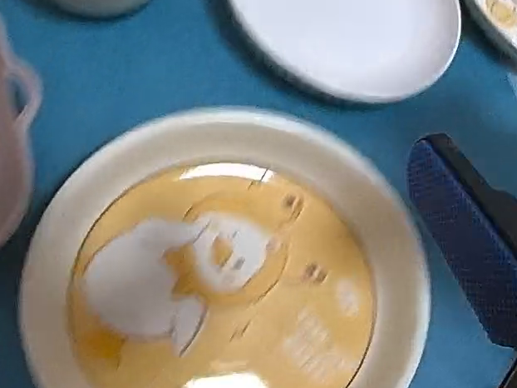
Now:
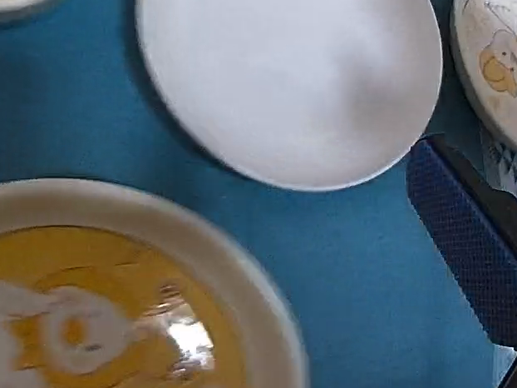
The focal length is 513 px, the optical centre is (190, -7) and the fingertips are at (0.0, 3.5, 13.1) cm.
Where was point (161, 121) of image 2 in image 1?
[257, 73]
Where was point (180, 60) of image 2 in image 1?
[264, 21]
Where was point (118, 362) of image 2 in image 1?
[262, 274]
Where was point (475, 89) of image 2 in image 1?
[489, 24]
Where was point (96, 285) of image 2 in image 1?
[232, 206]
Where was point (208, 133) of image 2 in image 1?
[300, 66]
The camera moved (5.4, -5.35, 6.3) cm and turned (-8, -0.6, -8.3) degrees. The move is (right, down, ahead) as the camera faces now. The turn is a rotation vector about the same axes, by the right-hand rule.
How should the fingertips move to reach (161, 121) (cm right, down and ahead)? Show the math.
In image 1: (257, 73)
Lens distortion: small
With the camera's turn undone = (257, 73) rotated by (8, 0.6, 8.3) degrees = (255, 10)
Shift in y = 10 - 121 = -111 px
Pixels from centre = 10 - (-7) = 17 px
Depth = (focal length × move down - pixels from centre × move ahead) / shift = (513 × (-5.35) - 17 × 6.3) / (-111) = (-2744.55 - 107.1) / (-111) = -2851.65 / (-111) = 25.7 cm
Right of the camera ≈ -1.5 cm
Down from the camera ≈ 6.6 cm
Offset = (right, down, depth) - fingertips = (-1.5, 6.6, 25.7) - (0.0, 3.5, 13.1) = (-1.5, 3.1, 12.6) cm
Would closing now pinch that exact spot? no
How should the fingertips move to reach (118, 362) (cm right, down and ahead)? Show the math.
In image 1: (262, 274)
Lens distortion: too large to triangulate
Depth ≈ 18.5 cm
Right of the camera ≈ -3.2 cm
Down from the camera ≈ 16.6 cm
Offset = (right, down, depth) - fingertips = (-3.2, 16.6, 18.5) - (0.0, 3.5, 13.1) = (-3.2, 13.1, 5.4) cm
Would closing now pinch that exact spot? no
